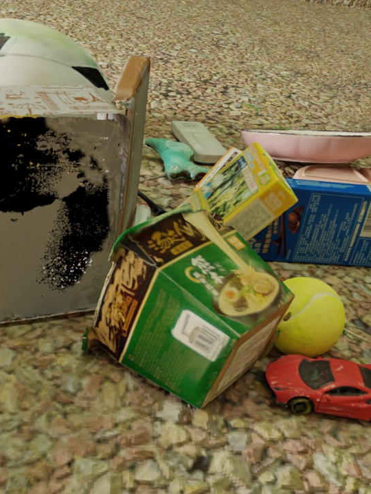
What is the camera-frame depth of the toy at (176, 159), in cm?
81.5
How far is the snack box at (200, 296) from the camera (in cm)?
46.8
